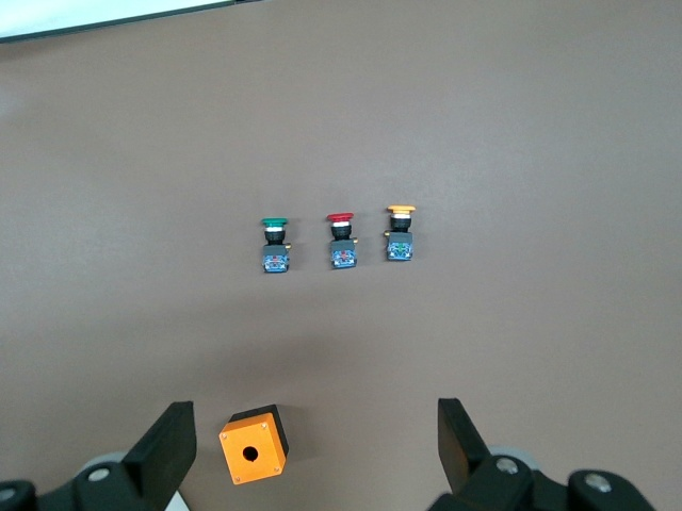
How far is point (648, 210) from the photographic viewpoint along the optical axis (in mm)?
593

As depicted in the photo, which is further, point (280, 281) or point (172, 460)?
point (280, 281)

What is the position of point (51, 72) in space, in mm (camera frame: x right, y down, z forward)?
(-441, -279, 618)

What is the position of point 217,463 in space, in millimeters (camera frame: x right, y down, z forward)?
(-198, 325, 644)

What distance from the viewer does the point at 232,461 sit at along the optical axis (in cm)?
57.8

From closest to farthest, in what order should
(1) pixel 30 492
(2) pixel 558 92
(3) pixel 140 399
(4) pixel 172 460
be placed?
(1) pixel 30 492 < (4) pixel 172 460 < (2) pixel 558 92 < (3) pixel 140 399

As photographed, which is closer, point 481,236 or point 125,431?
point 481,236

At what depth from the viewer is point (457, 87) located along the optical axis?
593mm

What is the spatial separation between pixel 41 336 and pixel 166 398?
0.221 m

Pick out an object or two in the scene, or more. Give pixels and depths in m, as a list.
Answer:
- orange box (254, 445): 0.575 m

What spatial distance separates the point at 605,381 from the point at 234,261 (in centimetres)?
58.6

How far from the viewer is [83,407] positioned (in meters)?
0.647

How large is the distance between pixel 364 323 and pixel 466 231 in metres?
0.203

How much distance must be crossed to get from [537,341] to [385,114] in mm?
406

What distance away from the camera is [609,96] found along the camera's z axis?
0.584 metres

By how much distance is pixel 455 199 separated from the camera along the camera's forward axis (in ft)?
1.985

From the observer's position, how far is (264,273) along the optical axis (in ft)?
2.045

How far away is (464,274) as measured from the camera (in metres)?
0.612
